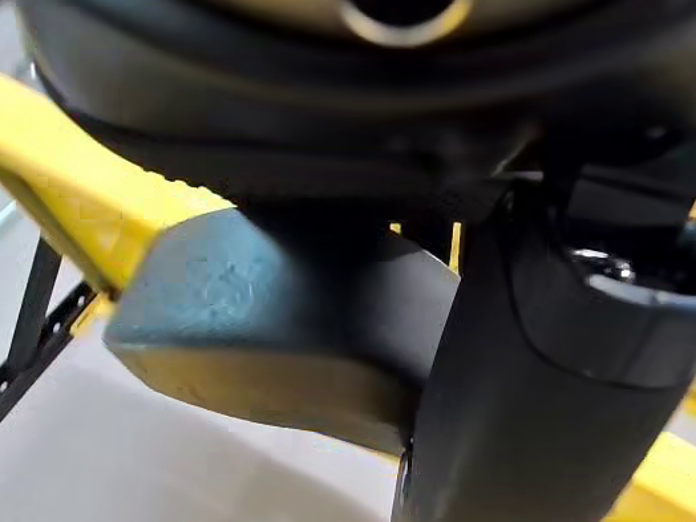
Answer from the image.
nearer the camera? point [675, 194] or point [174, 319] point [675, 194]
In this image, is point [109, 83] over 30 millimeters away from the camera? yes
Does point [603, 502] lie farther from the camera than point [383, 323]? no
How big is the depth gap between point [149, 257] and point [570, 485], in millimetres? approx. 56 millimeters
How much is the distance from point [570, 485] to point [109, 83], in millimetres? approx. 90 millimeters
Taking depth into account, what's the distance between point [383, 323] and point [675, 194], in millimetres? approx. 57 millimeters
